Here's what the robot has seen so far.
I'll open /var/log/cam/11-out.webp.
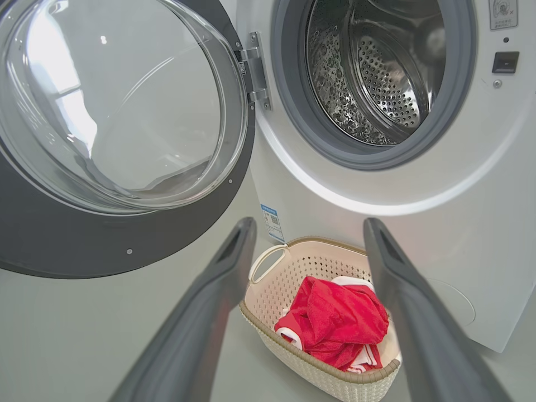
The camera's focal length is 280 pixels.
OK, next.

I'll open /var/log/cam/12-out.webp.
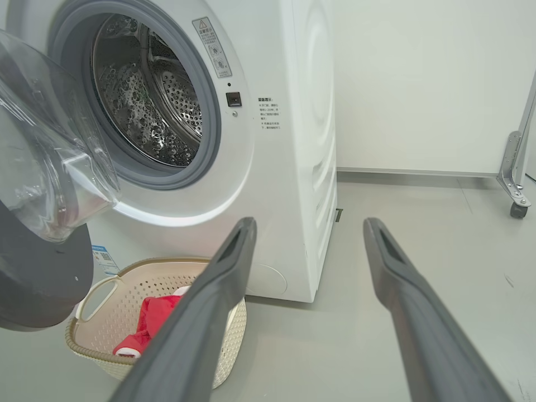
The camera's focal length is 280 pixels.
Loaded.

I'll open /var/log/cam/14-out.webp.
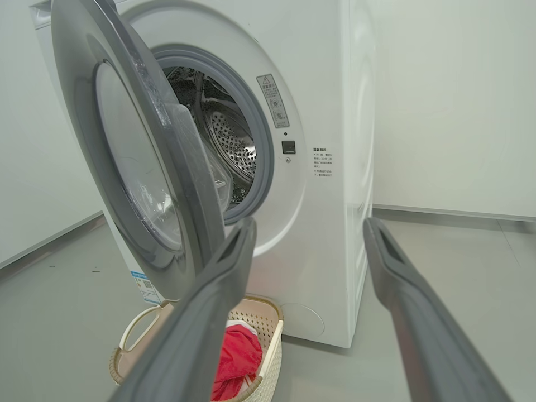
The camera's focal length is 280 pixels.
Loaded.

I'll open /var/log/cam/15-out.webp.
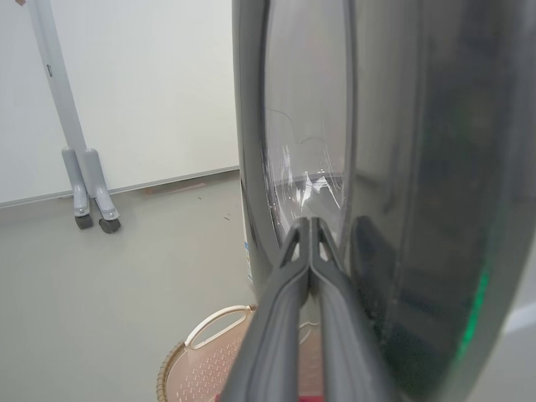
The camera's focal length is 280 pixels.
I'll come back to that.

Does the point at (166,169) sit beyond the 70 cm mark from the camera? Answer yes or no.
Yes.
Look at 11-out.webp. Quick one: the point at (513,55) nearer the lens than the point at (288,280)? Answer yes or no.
Yes.
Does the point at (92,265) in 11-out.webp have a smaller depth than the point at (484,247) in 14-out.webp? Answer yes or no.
Yes.
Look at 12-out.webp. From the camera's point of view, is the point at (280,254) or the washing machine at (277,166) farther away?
The point at (280,254).
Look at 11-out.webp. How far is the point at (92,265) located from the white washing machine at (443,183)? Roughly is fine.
49 cm.
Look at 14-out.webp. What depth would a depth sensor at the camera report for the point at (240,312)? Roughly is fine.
62 cm.
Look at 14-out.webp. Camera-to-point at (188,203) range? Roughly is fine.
28 cm.
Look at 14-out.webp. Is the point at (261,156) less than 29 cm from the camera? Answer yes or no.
No.
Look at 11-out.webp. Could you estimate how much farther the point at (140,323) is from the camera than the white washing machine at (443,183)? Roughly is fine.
30 cm.
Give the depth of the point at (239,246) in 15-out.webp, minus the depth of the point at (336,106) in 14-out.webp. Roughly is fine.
51 cm.
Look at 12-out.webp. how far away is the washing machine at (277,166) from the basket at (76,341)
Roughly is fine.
46 cm.
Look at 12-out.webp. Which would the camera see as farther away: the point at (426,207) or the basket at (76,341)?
The point at (426,207).
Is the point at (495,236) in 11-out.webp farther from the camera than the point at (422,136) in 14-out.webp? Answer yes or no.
No.
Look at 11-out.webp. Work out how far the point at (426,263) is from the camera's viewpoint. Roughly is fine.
43 cm.
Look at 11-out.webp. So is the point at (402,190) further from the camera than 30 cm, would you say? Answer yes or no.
Yes.
